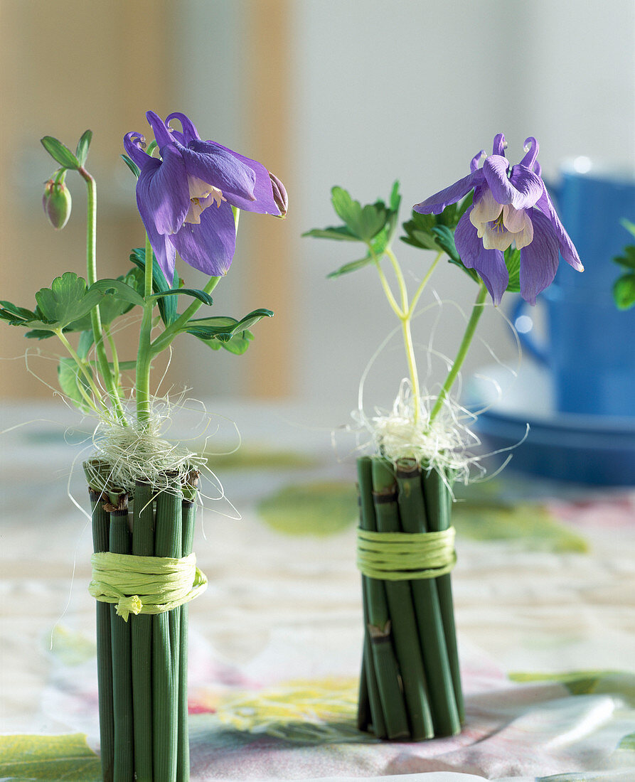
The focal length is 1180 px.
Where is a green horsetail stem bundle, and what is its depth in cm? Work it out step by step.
Location: (407, 602)
Edge pixels: (399, 461), (414, 738)
Span in pixels = sqrt((414 - 399)**2 + (738 - 461)**2) = 277 px
Real span ~ 9.5 cm
Distance = focal length * real span / span in pixels = 1180 * 9.5 / 277 = 40.5 cm
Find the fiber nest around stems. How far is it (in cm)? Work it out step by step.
Location: (425, 435)
Edge pixels: (361, 414), (477, 456)
Span in pixels = sqrt((477 - 361)**2 + (456 - 414)**2) = 123 px
Real span ~ 4.3 cm
Distance = focal length * real span / span in pixels = 1180 * 4.3 / 123 = 41.3 cm
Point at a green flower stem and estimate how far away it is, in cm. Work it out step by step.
Location: (94, 279)
Edge pixels: (82, 165), (124, 424)
Span in pixels = sqrt((124 - 82)**2 + (424 - 165)**2) = 262 px
Real span ~ 8.3 cm
Distance = focal length * real span / span in pixels = 1180 * 8.3 / 262 = 37.4 cm
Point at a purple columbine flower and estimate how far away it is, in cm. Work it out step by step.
Location: (197, 195)
Edge pixels: (146, 114), (233, 256)
Span in pixels = sqrt((233 - 146)**2 + (256 - 114)**2) = 167 px
Real span ~ 4.9 cm
Distance = focal length * real span / span in pixels = 1180 * 4.9 / 167 = 34.6 cm
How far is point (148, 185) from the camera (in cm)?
34.0
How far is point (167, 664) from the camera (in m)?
0.36
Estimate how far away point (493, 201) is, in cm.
35.2
